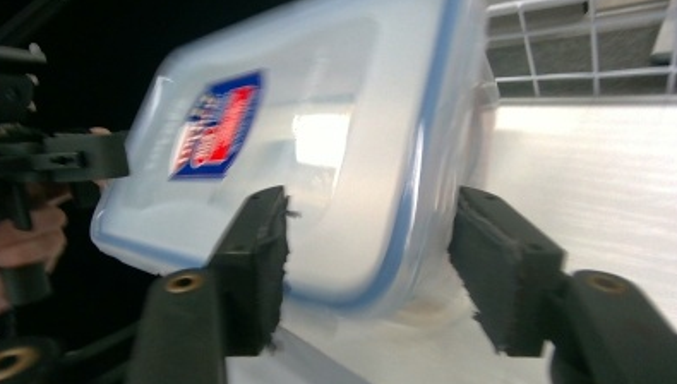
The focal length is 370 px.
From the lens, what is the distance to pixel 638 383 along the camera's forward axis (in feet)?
0.153

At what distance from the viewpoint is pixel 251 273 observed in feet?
0.218

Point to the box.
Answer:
(336, 143)

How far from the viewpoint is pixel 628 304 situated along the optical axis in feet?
0.194

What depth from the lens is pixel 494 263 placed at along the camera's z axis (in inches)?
3.00

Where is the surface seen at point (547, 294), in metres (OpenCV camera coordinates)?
(0.039, 0.019, 0.068)

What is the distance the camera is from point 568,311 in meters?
0.062

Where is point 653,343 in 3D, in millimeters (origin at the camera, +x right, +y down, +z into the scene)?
(44, 21, 52)

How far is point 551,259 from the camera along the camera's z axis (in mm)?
67

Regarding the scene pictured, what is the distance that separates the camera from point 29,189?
239 millimetres

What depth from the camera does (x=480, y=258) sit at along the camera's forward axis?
3.20 inches
